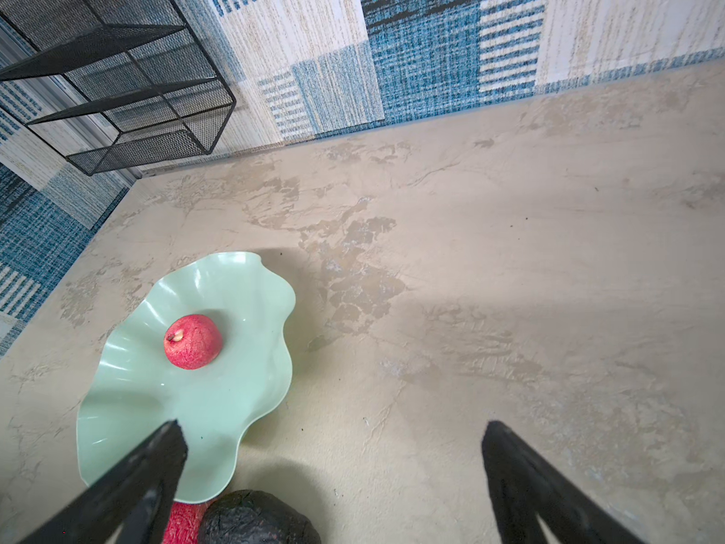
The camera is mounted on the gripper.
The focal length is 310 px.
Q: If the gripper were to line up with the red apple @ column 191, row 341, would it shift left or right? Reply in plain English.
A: Going by the photo, left.
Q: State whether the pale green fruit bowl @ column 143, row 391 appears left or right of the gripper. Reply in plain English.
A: From what I can see, left.
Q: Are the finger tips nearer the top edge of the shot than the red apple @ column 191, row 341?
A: No.
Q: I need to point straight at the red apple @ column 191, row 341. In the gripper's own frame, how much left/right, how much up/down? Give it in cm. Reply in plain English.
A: It's 14.3cm left and 11.8cm down in the gripper's frame.
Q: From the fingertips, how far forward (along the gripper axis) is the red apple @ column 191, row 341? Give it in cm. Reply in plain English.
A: Approximately 19.0cm.
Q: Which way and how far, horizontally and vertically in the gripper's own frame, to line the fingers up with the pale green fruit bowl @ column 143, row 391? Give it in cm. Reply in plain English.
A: It's 20.1cm left and 17.1cm down.
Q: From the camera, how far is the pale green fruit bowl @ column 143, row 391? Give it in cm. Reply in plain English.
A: Somewhere near 32.9cm.
